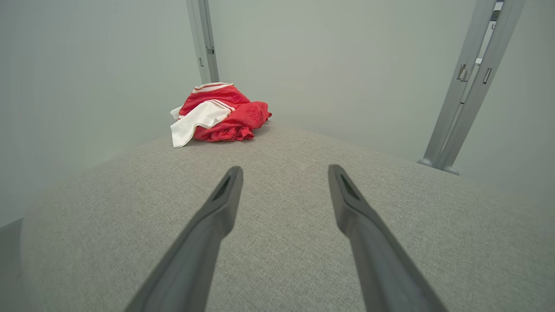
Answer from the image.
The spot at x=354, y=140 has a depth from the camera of 744mm.
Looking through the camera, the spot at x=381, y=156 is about 388mm away.
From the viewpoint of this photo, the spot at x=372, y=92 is 650mm away.
